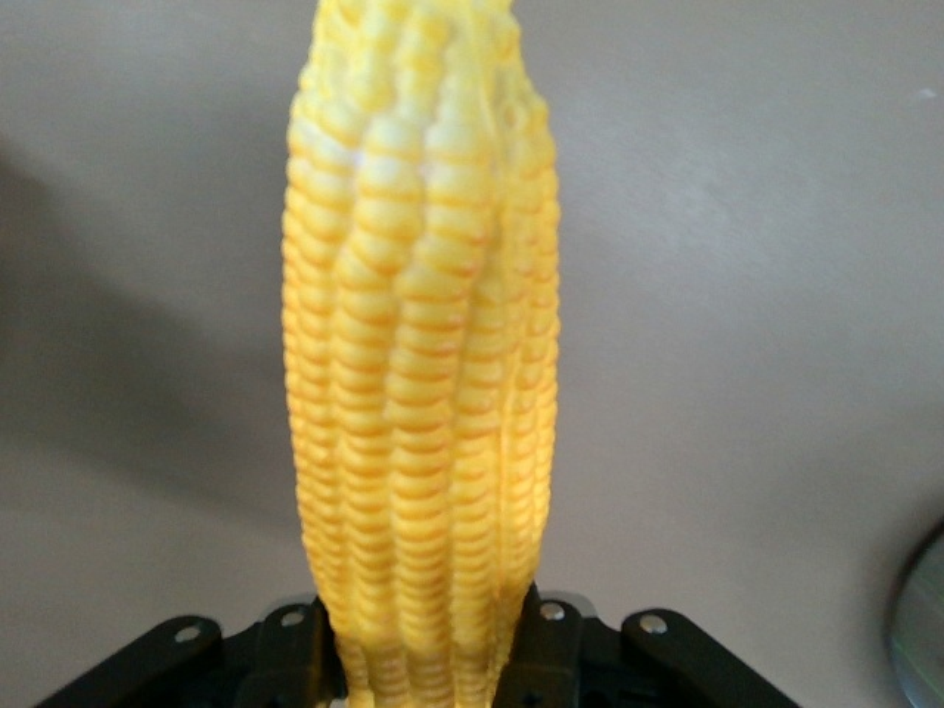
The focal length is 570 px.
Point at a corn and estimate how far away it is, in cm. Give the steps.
Pixel: (425, 369)
Opposite edges: (285, 354), (556, 354)
Size in pixels = 556 - 285 = 271 px
Physical size: about 4.5 cm
Depth = focal length * physical size / size in pixels = 570 * 4.5 / 271 = 9.5 cm
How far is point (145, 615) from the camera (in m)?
0.429
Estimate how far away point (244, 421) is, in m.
0.372
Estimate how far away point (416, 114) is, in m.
0.076
